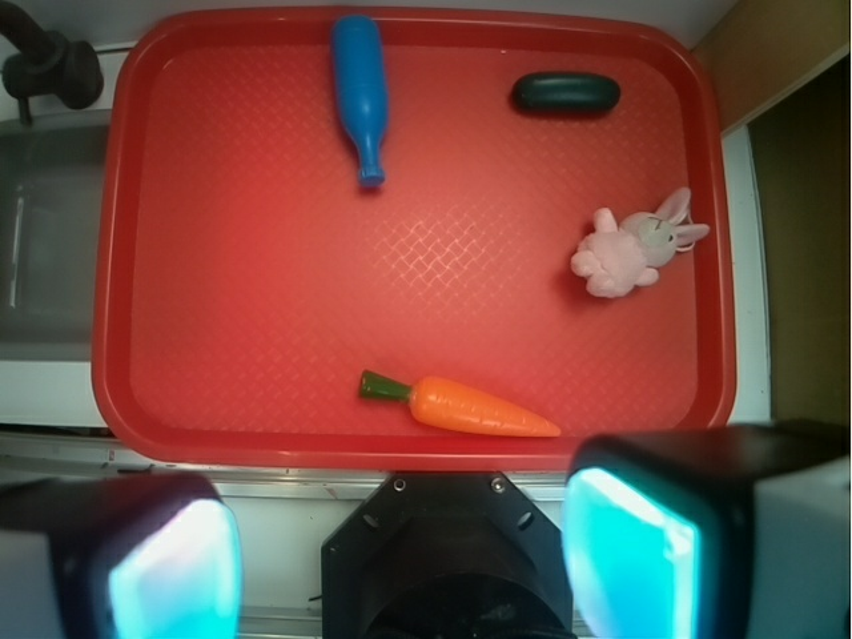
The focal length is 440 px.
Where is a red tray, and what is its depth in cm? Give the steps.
Pixel: (132, 266)
Opposite edges: (99, 237), (728, 242)
Size in pixels = sqrt((728 - 99)^2 + (242 - 237)^2) = 629 px
Physical size ≈ 41.0 cm
Depth = focal length * physical size / size in pixels = 440 * 41.0 / 629 = 28.7 cm
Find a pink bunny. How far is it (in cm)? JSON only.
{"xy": [627, 249], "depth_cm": 25.6}
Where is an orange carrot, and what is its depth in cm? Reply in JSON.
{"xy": [473, 405], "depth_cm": 26.5}
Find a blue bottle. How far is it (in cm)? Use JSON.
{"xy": [361, 91], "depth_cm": 27.3}
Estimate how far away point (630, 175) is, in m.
0.298
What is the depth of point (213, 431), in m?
0.277
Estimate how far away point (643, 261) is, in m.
0.258
